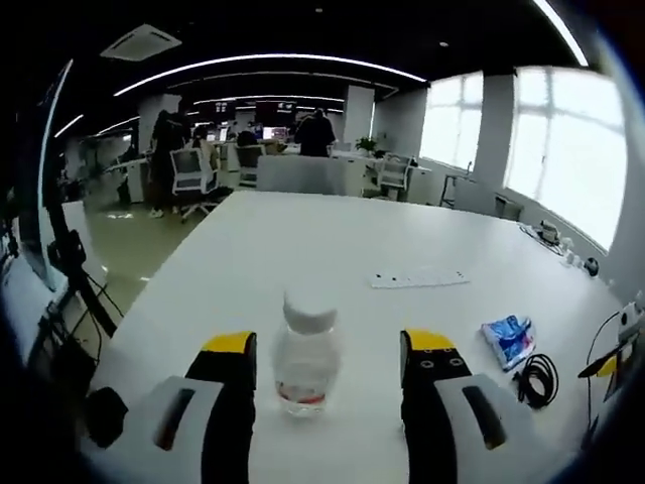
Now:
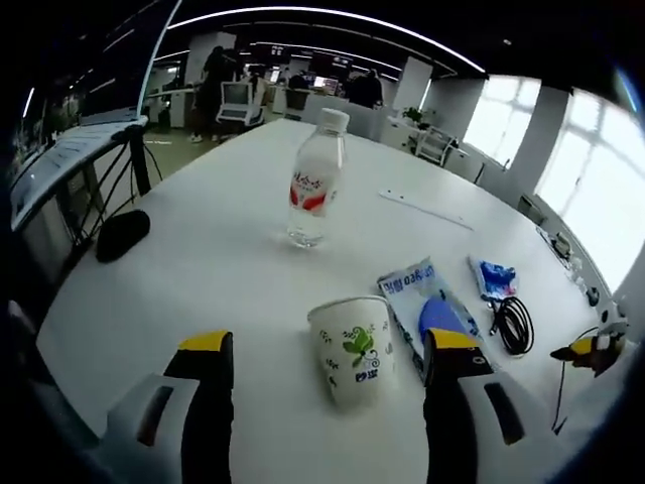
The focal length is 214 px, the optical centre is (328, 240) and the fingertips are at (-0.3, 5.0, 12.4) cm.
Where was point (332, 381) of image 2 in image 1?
out of view
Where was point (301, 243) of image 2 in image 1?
[303, 411]
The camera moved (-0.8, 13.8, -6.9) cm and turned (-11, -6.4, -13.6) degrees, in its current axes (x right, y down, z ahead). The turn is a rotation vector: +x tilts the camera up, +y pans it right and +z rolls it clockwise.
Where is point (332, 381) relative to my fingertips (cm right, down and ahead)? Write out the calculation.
Same point in image 1: out of view, so can't triangulate
Depth: about 13.7 cm
Right of the camera: about 0.3 cm
Down from the camera: about 10.8 cm
From the fingertips = (right, down, depth) - fingertips = (0.3, 10.8, 13.7) - (-0.3, 5.0, 12.4) = (0.6, 5.8, 1.3) cm
Between the fingers? no
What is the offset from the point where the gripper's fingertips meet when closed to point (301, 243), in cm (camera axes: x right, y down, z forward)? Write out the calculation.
Same point in image 1: (303, 411)
Lens distortion: too large to triangulate
Depth: about 28.0 cm
Right of the camera = (x - centre x) * depth / focal length = (301 - 328) * 28.0 / 214 = -3.5 cm
Down from the camera = (y - centre y) * depth / focal length = (243 - 240) * 28.0 / 214 = 0.4 cm
From the fingertips = (right, down, depth) - fingertips = (-3.5, 0.4, 28.0) - (-0.3, 5.0, 12.4) = (-3.2, -4.6, 15.6) cm
Between the fingers? no
